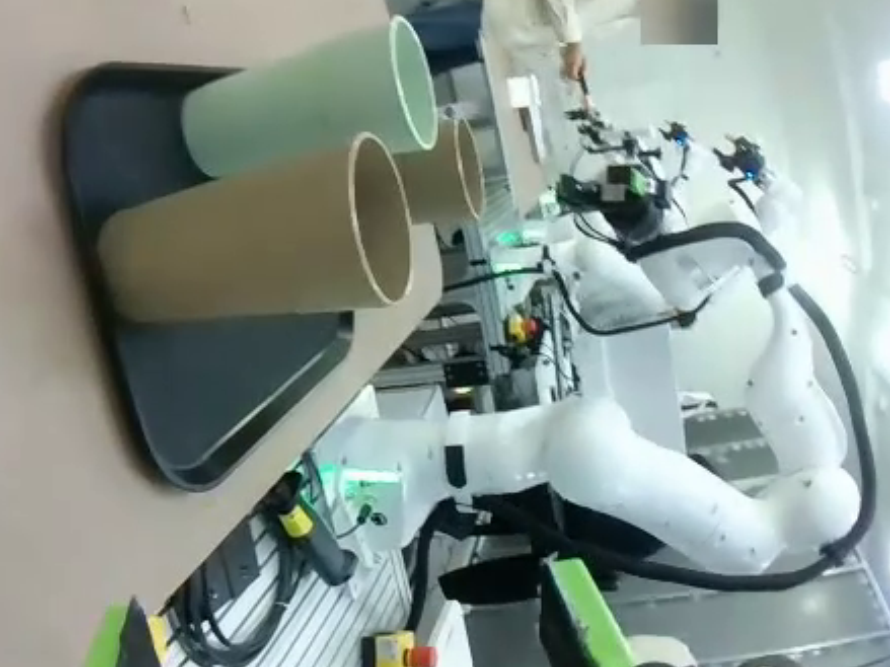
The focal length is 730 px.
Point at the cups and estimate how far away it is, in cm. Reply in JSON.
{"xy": [254, 236], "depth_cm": 33.3}
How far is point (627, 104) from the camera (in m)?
4.72
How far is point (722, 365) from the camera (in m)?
4.79
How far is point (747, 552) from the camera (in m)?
0.77
